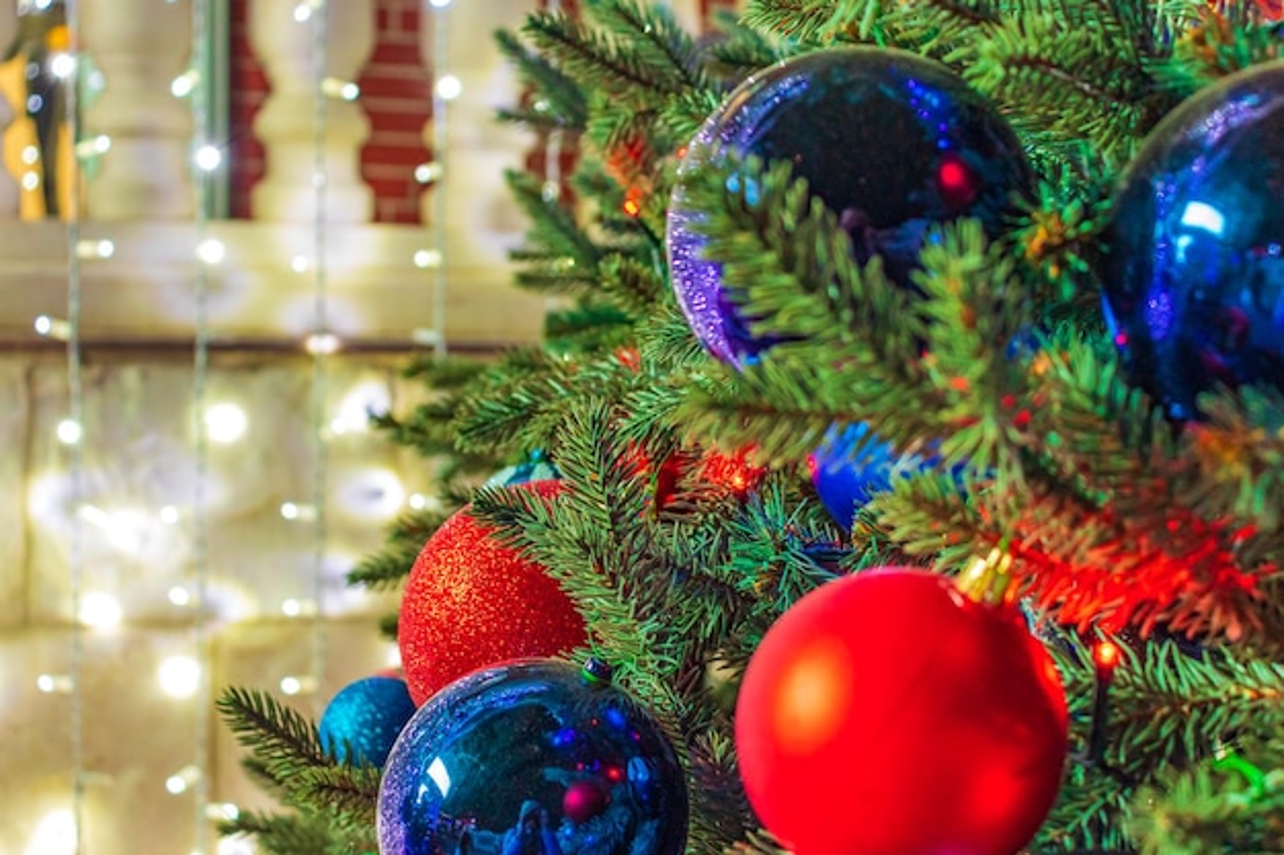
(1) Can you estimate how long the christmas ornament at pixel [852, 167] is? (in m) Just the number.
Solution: 0.097
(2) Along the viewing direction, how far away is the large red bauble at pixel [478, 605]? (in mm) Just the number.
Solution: 775
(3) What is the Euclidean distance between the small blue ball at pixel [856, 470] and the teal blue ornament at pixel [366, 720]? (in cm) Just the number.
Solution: 32.1
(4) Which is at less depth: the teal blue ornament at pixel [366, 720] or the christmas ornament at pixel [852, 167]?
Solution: christmas ornament
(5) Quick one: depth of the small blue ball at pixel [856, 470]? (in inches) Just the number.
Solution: 26.2
